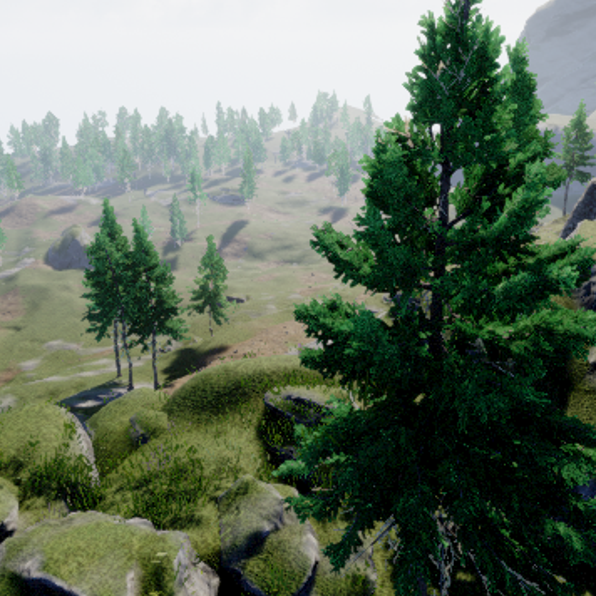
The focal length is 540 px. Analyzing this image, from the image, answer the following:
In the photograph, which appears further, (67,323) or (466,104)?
(67,323)

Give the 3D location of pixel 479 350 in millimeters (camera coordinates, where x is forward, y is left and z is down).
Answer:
(17671, -5874, 1576)

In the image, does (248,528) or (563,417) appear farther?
(248,528)

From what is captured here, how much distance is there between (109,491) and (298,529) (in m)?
5.87

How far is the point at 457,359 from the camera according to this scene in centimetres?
806

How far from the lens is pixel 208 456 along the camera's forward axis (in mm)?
16885

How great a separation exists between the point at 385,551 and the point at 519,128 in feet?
39.3

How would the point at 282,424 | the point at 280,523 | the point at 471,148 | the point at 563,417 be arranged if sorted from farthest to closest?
the point at 282,424, the point at 280,523, the point at 563,417, the point at 471,148

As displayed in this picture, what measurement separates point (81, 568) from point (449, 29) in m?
11.5

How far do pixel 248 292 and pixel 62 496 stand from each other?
2428 inches

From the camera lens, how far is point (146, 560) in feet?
37.7

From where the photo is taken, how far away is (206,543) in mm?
13086

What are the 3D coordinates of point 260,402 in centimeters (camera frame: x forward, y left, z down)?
(1947, 130, 349)

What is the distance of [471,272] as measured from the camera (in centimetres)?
802

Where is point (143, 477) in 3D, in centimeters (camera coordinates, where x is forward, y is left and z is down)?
(1629, 442, 499)

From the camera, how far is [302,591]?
40.7 ft

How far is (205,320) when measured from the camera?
64469 mm

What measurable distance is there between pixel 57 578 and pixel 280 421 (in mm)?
8618

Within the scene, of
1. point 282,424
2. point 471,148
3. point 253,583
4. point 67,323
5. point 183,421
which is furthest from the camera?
point 67,323

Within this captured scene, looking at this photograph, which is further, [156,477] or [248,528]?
[156,477]

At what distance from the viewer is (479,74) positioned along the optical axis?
23.6 ft

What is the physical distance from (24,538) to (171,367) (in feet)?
122

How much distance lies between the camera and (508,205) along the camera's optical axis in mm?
7520
